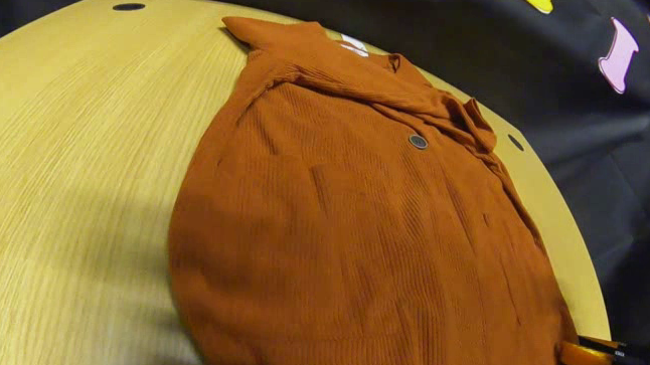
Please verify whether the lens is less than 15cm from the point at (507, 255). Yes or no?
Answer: No
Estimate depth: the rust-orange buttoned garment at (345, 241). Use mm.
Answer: 183mm
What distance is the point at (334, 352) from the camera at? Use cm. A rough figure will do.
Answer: 13cm
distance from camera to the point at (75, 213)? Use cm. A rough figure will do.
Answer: 13cm
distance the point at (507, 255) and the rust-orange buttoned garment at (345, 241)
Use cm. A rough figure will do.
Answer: 19cm
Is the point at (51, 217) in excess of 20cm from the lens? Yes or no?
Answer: No
